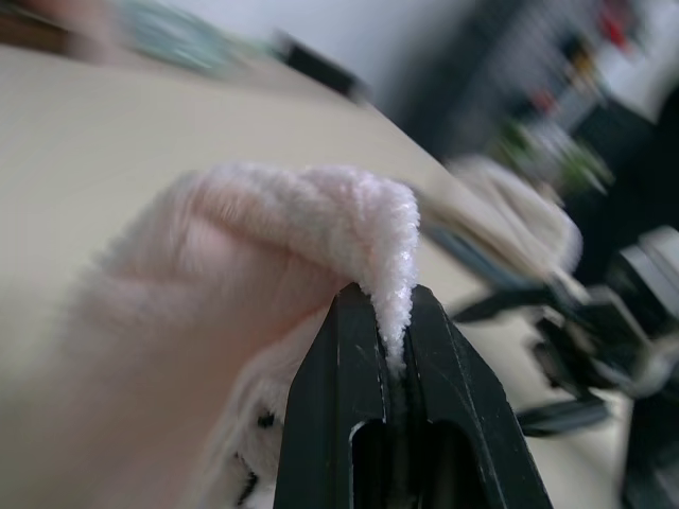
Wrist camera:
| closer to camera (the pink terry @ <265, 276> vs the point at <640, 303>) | pink terry @ <265, 276> |
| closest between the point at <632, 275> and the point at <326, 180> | point at <326, 180> |
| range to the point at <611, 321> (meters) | 0.247 |
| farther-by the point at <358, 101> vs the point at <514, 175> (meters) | 0.290 |
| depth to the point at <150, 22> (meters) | 0.503 |
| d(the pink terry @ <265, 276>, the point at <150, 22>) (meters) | 0.538 |
